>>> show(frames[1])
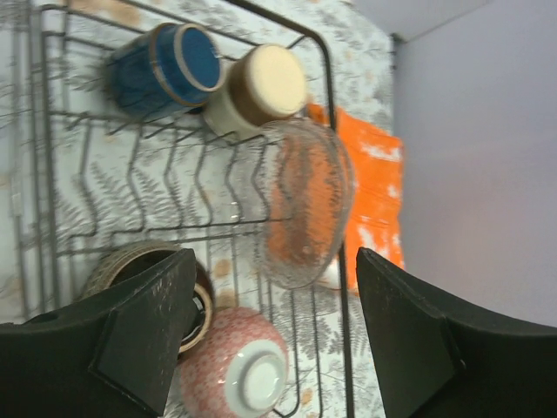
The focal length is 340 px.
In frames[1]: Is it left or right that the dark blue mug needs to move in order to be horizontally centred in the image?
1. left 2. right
2. right
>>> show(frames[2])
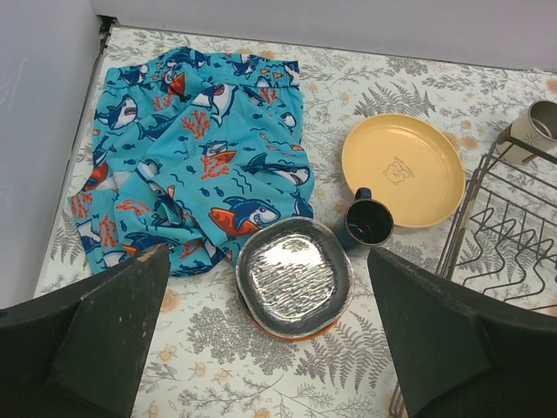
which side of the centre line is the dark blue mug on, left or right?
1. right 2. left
1. right
